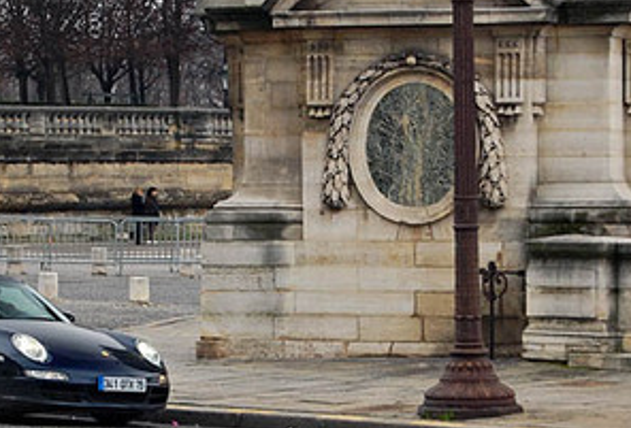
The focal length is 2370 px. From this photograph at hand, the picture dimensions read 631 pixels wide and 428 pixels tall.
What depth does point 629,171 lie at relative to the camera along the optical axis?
23434mm

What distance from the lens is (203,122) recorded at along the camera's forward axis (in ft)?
252

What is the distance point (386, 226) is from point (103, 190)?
5065 centimetres

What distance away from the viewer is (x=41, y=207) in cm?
7120

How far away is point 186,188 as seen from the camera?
75271mm

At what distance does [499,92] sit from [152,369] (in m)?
5.58

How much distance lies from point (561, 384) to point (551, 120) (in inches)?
131

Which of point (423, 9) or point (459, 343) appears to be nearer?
point (459, 343)

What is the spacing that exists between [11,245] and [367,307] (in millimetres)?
26703

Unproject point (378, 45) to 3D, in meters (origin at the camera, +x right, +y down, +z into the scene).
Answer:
(0.61, -1.64, 23.15)

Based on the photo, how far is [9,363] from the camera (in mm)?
18591

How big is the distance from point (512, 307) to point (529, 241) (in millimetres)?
925

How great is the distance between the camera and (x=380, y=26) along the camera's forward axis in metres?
23.0

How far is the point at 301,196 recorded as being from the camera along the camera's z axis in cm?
2363

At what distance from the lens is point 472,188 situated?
18938 mm

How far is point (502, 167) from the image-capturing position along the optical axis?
22.9 metres

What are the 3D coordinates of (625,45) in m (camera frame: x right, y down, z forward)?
(3.03, -1.64, 23.31)

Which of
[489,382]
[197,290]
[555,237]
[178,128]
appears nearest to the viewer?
[489,382]

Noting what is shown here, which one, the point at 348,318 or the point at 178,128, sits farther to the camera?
the point at 178,128

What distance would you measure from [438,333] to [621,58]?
323cm

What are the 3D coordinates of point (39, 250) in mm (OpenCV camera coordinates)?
(-5846, 768, 50000)

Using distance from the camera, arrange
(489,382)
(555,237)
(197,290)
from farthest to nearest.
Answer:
(197,290) → (555,237) → (489,382)

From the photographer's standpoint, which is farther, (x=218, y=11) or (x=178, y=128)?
(x=178, y=128)
